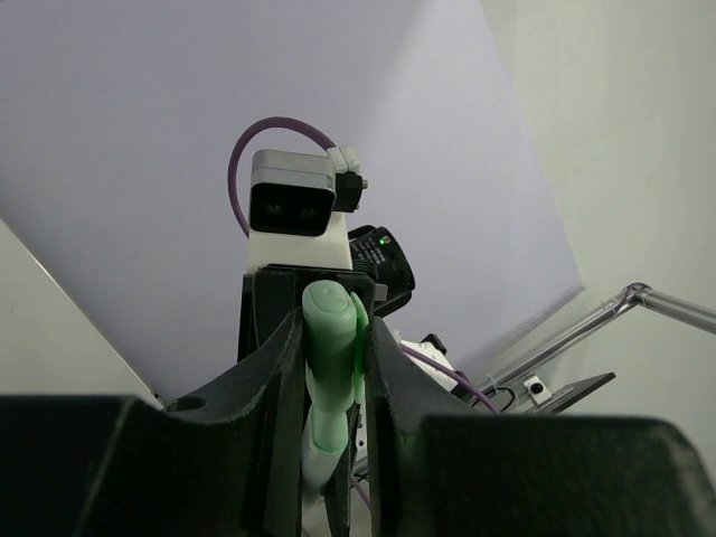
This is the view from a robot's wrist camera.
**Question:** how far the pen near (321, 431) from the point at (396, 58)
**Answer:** 77.3 cm.

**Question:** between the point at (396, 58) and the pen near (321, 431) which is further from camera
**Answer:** The point at (396, 58).

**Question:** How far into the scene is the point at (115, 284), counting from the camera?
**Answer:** 77.1 cm.

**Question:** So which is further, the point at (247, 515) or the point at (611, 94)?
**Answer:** The point at (611, 94).

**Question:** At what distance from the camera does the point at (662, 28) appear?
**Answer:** 95.8 cm.

